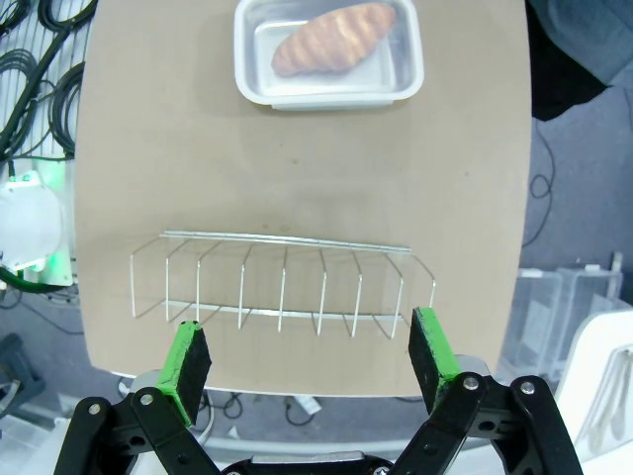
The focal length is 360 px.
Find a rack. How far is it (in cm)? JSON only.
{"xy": [264, 256], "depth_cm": 42.1}
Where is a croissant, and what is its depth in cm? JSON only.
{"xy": [341, 37], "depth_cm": 34.1}
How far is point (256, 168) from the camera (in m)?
0.408
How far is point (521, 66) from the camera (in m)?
0.398
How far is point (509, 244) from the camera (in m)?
0.426
